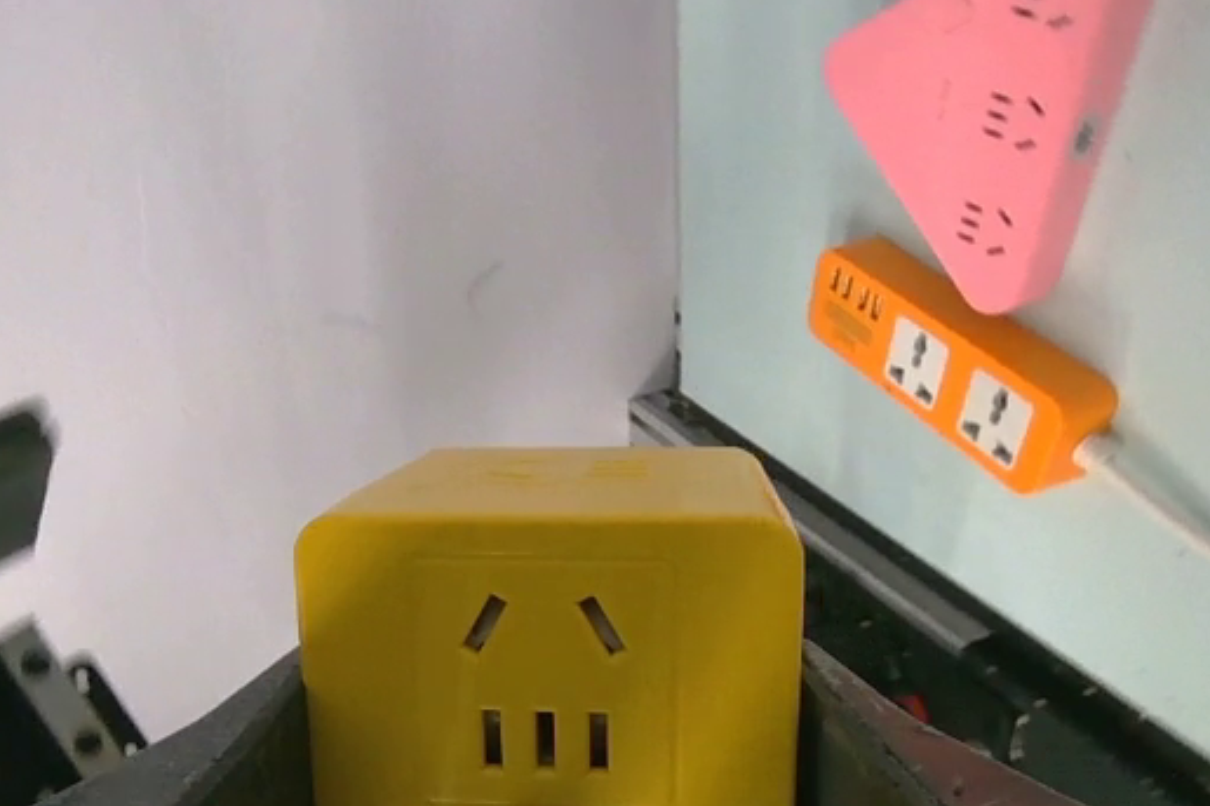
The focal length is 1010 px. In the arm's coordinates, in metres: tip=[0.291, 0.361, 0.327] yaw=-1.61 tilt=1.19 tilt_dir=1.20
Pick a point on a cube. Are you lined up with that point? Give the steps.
Cube: pixel (548, 701)
Where the gripper would land if it went straight down: right of the image
Offset right in the image ≈ 0.024 m, after correcting for the viewing angle (in raw pixels, the point is left of the landing spot)
Offset up in the image ≈ 0.015 m
Image right, in the arm's axes = (cos(yaw), sin(yaw)) = (cos(-1.61), sin(-1.61)) = (-0.039, -0.999)
Image up, in the arm's axes = (-sin(yaw), cos(yaw)) = (0.999, -0.039)
Move = offset right × image right + offset up × image up = 0.024 × (-0.039, -0.999) + 0.015 × (0.999, -0.039) = (0.014, -0.025) m
New position = tip + move = (0.291, 0.361) + (0.014, -0.025) = (0.305, 0.336) m
Length of the move = √(0.014² + (-0.025)²) = 0.029 m
Lined up (within 0.02 m)? 0.029 ≥ 0.02, so no
